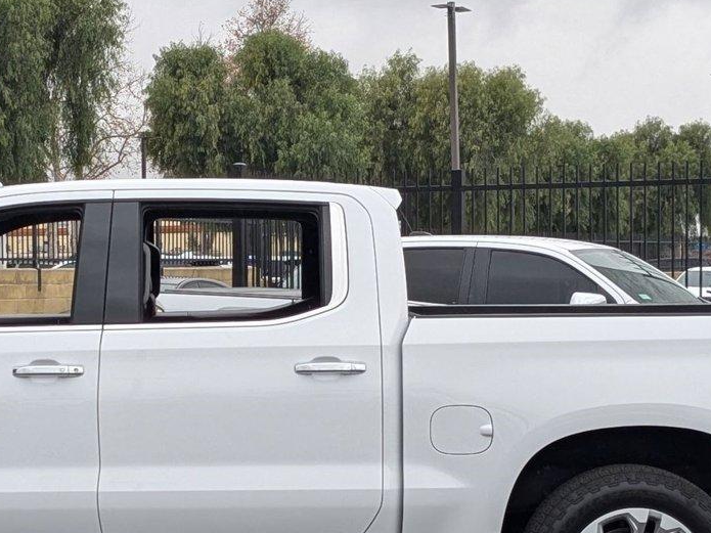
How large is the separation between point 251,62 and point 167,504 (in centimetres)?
6568

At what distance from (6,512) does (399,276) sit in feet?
5.72

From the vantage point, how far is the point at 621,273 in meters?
12.5

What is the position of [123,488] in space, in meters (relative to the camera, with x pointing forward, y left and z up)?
(6.51, 0.86, -0.83)

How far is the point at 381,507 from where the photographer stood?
6612 mm

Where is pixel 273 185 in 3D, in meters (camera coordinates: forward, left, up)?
(6.99, 0.32, 0.32)

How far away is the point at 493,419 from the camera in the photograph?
666 cm

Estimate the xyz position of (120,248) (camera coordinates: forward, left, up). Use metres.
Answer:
(6.80, 0.91, 0.07)

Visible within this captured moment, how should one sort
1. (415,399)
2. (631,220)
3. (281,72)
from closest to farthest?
1. (415,399)
2. (631,220)
3. (281,72)

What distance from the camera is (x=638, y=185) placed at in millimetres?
16770

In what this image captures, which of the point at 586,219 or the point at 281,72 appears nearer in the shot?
the point at 586,219

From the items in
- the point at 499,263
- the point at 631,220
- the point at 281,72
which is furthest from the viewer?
the point at 281,72

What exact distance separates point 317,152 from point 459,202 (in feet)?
167

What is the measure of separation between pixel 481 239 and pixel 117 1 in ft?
144

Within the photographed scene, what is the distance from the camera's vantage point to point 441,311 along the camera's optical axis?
6.90 m

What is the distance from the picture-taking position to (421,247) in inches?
490

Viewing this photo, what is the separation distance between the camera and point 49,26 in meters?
52.5

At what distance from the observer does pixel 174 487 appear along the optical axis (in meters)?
6.53

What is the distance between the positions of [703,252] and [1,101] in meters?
36.1

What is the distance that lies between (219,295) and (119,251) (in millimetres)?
448

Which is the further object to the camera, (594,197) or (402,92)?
(402,92)

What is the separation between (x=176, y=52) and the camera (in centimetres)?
7040

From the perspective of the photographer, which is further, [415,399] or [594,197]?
[594,197]
